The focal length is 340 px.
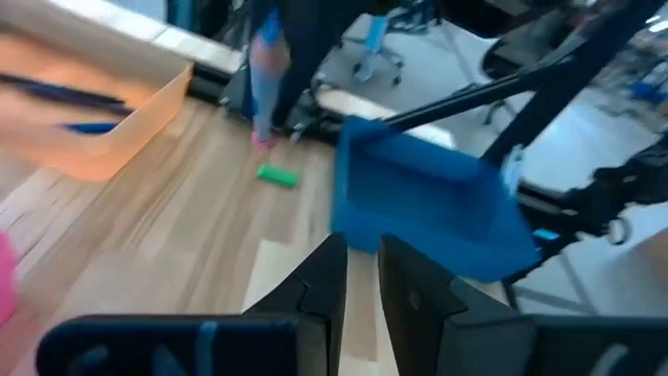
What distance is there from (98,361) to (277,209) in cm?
36.3

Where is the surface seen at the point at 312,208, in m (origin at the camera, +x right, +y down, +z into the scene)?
(-0.029, 0.021, 0.418)

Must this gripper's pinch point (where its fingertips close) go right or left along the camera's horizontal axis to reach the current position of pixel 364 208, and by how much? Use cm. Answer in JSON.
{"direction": "right", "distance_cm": 2.8}

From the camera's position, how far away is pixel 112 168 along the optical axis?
33.8 cm

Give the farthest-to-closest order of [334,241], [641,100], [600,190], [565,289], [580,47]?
[641,100] > [565,289] > [600,190] > [580,47] > [334,241]

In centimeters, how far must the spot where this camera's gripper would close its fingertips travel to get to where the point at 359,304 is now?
25.8

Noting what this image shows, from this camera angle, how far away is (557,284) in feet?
5.61

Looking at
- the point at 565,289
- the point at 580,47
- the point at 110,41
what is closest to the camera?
the point at 580,47

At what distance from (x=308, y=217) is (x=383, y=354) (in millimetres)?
170

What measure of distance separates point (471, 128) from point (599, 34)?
2.49 metres

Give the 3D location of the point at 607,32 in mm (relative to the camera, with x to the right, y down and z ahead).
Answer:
(305, -177, 375)

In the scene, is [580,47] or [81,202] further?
[580,47]

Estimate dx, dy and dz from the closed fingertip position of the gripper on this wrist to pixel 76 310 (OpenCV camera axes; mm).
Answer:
(-209, 73, 147)

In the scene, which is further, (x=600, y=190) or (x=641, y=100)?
(x=641, y=100)

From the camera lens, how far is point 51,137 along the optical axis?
0.30 metres

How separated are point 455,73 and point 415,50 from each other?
0.48m

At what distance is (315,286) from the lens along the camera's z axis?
69 millimetres

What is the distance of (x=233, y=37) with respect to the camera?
214.5cm

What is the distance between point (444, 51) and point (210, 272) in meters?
4.22

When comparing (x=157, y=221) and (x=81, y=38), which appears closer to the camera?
(x=157, y=221)

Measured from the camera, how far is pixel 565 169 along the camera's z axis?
9.279ft

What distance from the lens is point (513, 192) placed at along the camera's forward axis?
1.564 ft

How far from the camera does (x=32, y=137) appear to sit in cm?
30.4

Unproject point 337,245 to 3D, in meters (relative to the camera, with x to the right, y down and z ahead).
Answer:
(0.000, 0.015, 0.094)

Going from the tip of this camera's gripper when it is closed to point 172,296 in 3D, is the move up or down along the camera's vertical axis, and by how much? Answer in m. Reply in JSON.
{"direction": "down", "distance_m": 0.071}

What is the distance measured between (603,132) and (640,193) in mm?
4408

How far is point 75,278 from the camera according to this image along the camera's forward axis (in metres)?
0.27
